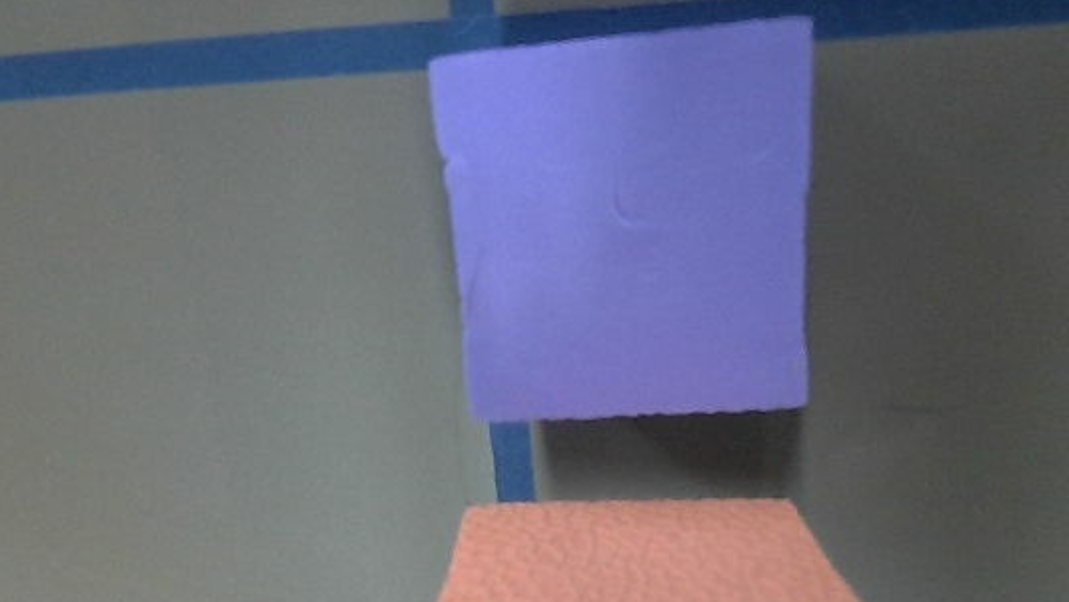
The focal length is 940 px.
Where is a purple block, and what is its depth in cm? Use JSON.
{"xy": [630, 173], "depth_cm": 14.7}
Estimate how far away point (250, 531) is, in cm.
25.1
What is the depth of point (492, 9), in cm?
19.7
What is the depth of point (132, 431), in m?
0.245
